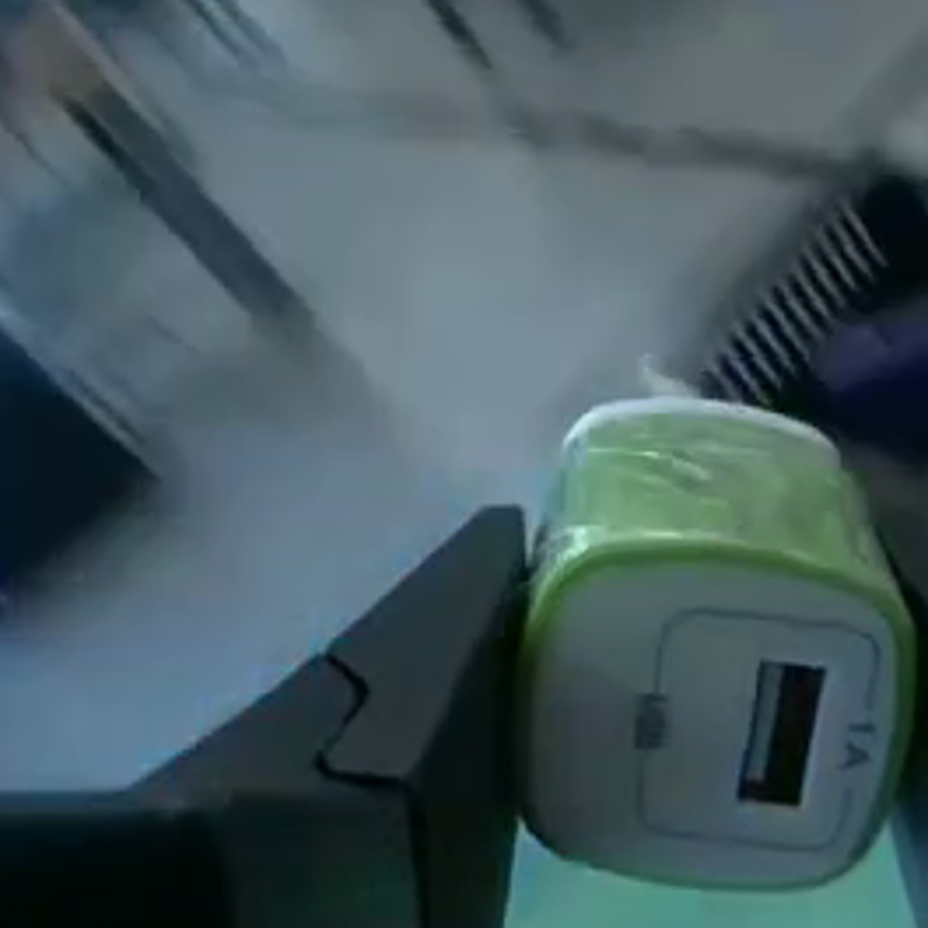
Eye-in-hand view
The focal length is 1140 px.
In this picture, how far from the camera is the green-and-white USB charger near (716, 614)? Tell me briefly.
Answer: About 8.1 cm.
Looking at the green-and-white USB charger near (716, 614), how wide is it? Tell me briefly.
Answer: Best guess: 2.8 cm.
Please estimate the real-world length of the green-and-white USB charger near (716, 614), taking its longest visible dimension. Tell me briefly.
Answer: Probably 4.3 cm.
